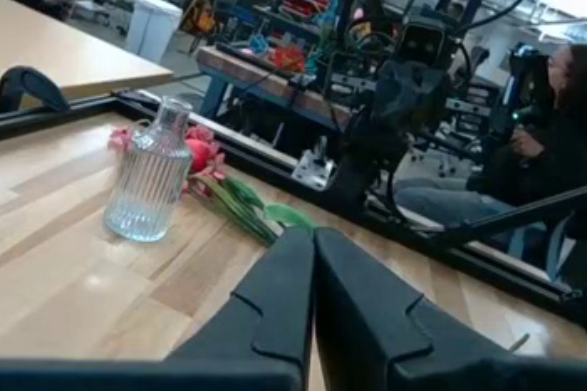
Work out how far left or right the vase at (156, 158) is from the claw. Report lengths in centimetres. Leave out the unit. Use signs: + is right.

-10.8

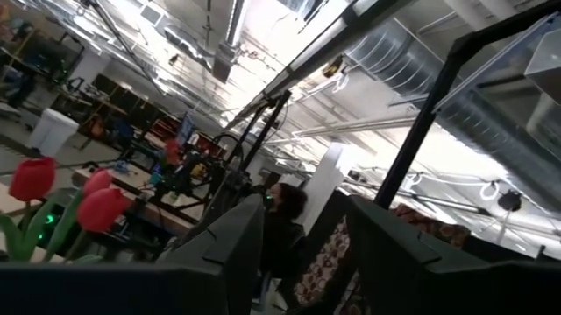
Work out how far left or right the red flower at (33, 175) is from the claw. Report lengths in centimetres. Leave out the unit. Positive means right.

-25.3

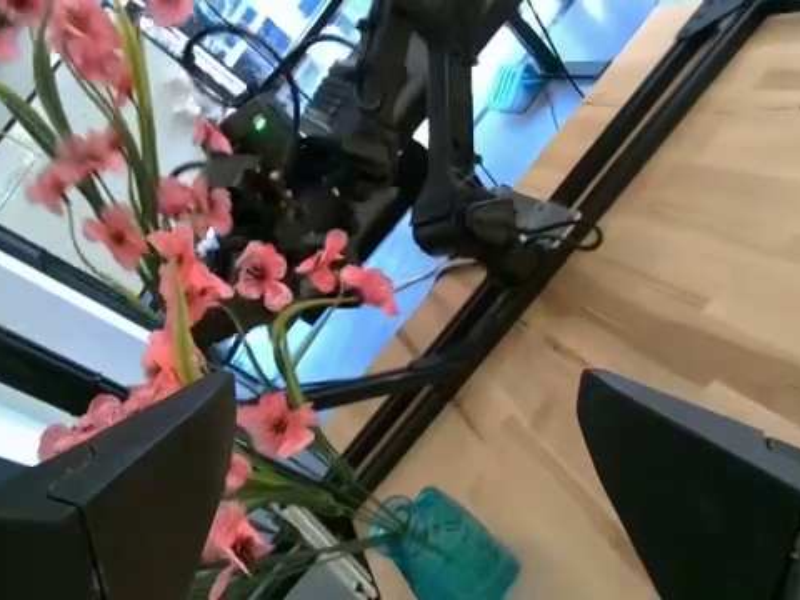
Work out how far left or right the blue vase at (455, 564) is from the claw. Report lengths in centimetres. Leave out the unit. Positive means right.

5.9

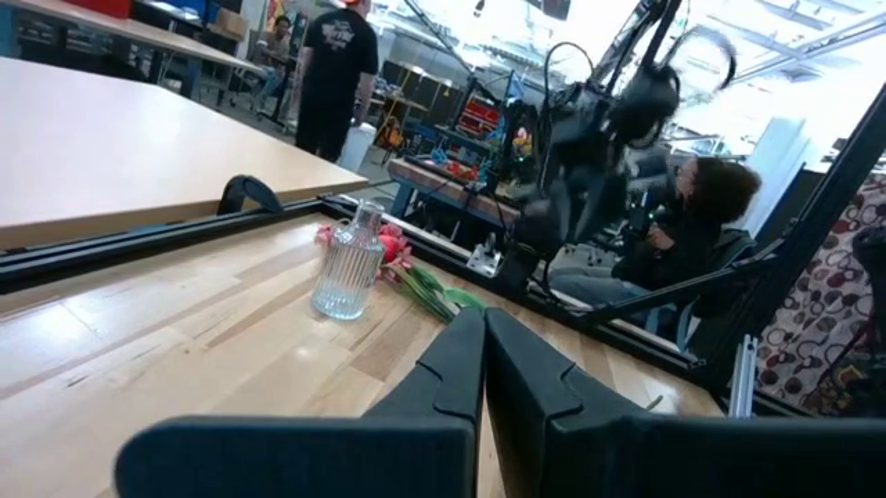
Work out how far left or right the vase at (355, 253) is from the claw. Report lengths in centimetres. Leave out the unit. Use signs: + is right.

-10.8

